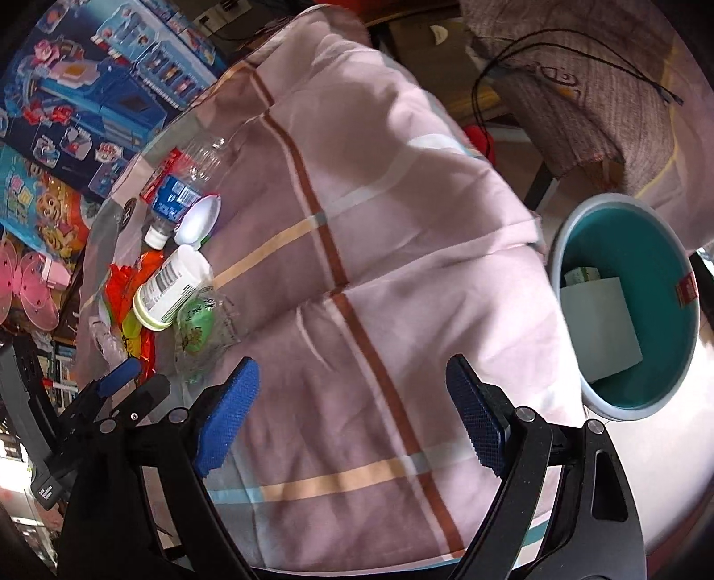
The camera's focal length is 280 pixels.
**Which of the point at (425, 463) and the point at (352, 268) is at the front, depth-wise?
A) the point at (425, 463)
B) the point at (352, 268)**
A) the point at (425, 463)

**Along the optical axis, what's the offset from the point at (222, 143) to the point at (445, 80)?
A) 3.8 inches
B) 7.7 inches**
B) 7.7 inches

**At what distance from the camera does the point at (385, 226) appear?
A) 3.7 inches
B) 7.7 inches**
B) 7.7 inches

